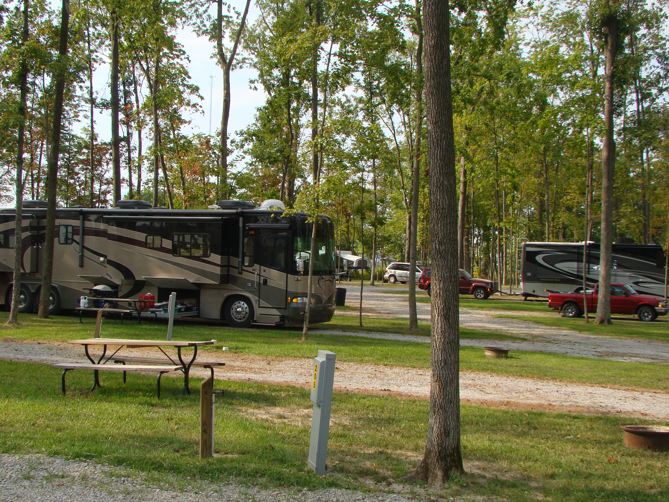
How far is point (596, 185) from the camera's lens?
4283 cm

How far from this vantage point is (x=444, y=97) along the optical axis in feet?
17.7

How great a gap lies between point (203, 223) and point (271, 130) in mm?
12390

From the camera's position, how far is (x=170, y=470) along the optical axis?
15.7ft

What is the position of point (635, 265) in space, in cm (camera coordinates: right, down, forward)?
(1661, 81, 3323)

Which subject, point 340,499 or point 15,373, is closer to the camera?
point 340,499

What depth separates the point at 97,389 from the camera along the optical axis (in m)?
7.74

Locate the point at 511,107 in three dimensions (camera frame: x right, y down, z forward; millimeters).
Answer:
(5905, -4791, 19919)

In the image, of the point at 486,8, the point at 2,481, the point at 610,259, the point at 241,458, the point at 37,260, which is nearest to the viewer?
the point at 2,481

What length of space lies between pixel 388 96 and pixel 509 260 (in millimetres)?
37353

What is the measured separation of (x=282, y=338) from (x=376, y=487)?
959cm

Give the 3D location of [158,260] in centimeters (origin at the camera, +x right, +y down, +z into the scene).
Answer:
(-513, 28, 1681)

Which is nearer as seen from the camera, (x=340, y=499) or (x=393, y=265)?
(x=340, y=499)

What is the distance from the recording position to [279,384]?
8750mm

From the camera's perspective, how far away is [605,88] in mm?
22596

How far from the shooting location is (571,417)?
7772 mm

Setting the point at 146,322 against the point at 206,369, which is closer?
the point at 206,369

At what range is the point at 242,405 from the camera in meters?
7.31

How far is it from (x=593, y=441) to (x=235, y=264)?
11.4 meters

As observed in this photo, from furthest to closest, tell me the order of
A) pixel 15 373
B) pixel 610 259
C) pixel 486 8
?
1. pixel 610 259
2. pixel 486 8
3. pixel 15 373

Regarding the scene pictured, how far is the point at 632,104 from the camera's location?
40301mm

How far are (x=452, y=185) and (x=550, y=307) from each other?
25.1m

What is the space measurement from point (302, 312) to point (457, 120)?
9156 millimetres
